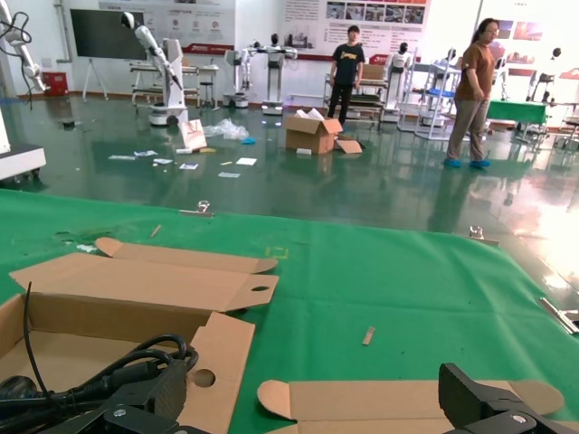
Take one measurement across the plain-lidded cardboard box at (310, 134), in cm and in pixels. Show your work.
True size ~ 57.9 cm
Edges: (287, 133), (335, 137)
Apparent size = sqrt((335 - 287)**2 + (137 - 133)**2) = 48 px
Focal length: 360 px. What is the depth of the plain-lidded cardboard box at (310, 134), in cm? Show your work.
Distance from the camera = focal length * true size / apparent size = 360 * 57.9 / 48 = 434.2 cm
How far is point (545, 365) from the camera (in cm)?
41.6
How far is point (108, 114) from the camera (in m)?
5.18
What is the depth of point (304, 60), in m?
5.63
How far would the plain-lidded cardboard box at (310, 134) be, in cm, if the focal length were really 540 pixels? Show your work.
Distance from the camera = focal length * true size / apparent size = 540 * 57.9 / 48 = 651.4 cm
